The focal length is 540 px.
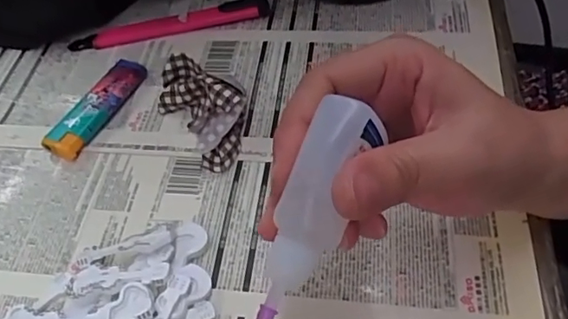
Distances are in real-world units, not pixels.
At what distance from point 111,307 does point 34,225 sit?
0.08m

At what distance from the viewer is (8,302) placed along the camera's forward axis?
0.26 metres

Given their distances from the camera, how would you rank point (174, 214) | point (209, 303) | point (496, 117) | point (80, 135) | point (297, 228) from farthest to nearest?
point (80, 135) > point (174, 214) > point (209, 303) > point (496, 117) > point (297, 228)

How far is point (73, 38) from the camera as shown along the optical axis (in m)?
0.38

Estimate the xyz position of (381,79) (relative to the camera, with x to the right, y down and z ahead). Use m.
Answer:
(0.036, -0.030, 0.196)

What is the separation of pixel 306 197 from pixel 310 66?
0.19m

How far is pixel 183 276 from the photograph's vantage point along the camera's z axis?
252 mm

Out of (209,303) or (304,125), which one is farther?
(209,303)

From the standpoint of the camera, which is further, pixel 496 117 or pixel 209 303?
pixel 209 303

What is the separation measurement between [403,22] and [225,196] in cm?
17.6

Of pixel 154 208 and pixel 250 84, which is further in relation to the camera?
pixel 250 84

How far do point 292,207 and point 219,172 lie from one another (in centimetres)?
12.4

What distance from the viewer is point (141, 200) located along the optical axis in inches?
11.47

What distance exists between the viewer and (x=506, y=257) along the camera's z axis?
0.842ft

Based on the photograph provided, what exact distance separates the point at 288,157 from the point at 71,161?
0.587 feet

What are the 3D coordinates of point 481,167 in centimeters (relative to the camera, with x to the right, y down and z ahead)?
(6.7, 0.3, 18.2)

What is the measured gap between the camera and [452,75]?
0.20 m

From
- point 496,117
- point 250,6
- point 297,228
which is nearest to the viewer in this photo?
point 297,228

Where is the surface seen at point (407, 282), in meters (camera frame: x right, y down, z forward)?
(0.058, 0.057, 0.253)

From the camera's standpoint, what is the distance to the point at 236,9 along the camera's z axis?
1.212 ft

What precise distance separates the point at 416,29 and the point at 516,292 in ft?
0.61

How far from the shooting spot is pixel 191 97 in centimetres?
31.6

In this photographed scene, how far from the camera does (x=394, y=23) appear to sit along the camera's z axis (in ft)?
1.20
